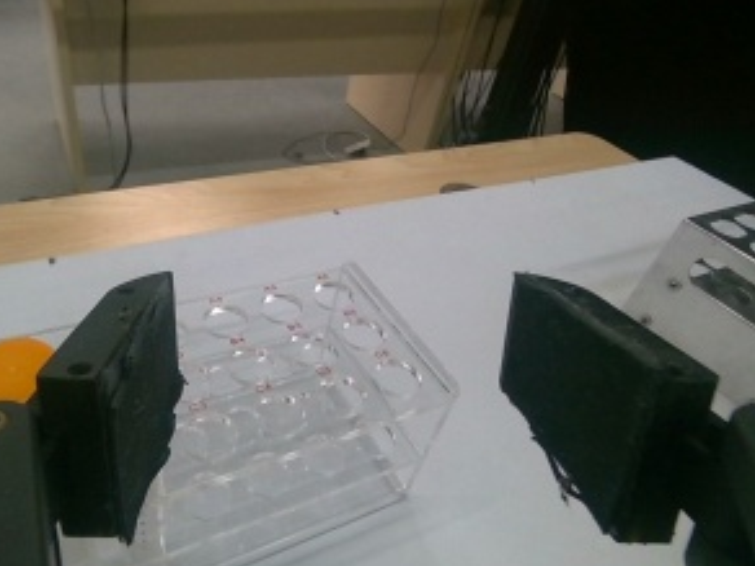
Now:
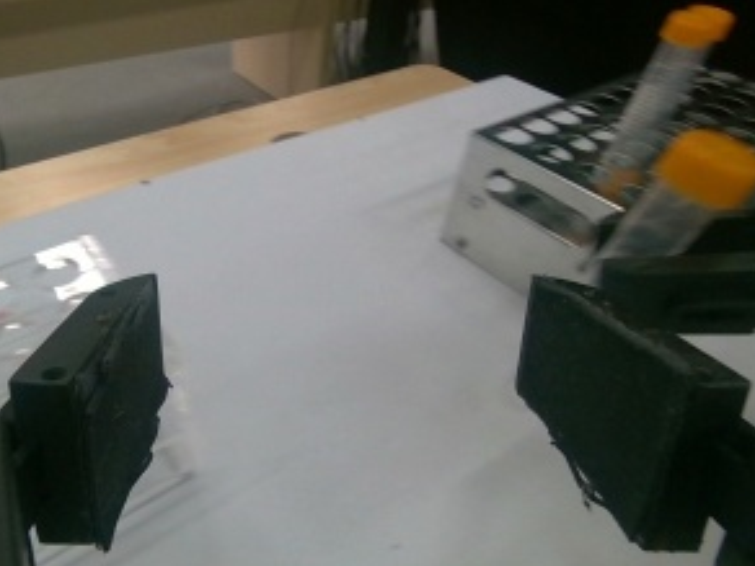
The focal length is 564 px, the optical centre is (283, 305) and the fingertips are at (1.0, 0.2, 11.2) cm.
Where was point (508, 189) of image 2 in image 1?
[699, 275]
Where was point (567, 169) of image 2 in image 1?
out of view
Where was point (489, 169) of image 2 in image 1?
[696, 256]
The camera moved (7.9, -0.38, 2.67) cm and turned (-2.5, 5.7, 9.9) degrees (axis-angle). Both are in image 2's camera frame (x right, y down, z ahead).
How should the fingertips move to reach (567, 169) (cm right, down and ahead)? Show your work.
In image 1: out of view, so can't triangulate
Depth by eye: about 27.9 cm
Right of the camera: about 14.2 cm
Down from the camera: about -6.8 cm
Offset = (right, down, depth) - fingertips = (14.2, -6.8, 27.9) - (1.0, 0.2, 11.2) = (13.2, -7.0, 16.7) cm
Would the fingertips close on that exact spot? no
